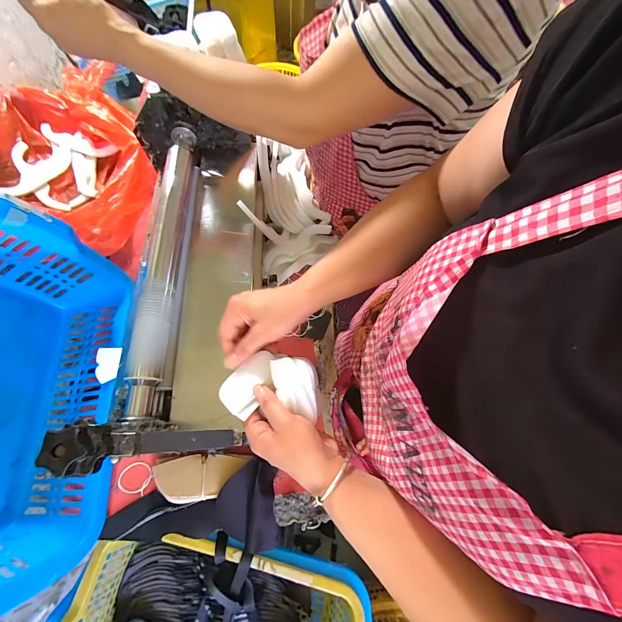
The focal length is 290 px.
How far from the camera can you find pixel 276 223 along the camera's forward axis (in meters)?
0.605

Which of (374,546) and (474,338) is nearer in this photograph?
(474,338)

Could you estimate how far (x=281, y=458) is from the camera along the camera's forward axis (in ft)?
0.973

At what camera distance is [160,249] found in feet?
1.351

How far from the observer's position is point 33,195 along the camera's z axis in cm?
62.2

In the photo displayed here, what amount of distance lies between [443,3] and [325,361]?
51.7 centimetres

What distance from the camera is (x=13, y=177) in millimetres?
614

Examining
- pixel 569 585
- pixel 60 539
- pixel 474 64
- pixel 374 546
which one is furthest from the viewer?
pixel 60 539

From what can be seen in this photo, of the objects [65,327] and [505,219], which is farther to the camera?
[65,327]

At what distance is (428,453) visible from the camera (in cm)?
20.6

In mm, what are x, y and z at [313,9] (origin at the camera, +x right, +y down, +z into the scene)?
(15, -1797, 1756)

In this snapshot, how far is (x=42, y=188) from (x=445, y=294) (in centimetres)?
83.8

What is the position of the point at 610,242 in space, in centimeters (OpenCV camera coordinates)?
(13.6, -3.1, 13.3)

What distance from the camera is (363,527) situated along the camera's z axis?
0.862 feet

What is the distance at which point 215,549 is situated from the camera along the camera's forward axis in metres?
0.528

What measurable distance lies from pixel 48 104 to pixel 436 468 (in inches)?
39.51

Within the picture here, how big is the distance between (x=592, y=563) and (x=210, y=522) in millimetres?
525

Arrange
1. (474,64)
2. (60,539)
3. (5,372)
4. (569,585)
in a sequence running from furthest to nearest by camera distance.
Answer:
(5,372)
(60,539)
(474,64)
(569,585)

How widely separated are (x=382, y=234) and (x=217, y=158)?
0.394 meters

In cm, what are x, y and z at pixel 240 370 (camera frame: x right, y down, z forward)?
(-8.5, 7.1, 35.1)

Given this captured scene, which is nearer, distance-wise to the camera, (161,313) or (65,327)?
(161,313)

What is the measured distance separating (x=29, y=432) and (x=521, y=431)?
739mm

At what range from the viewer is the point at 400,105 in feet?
1.050
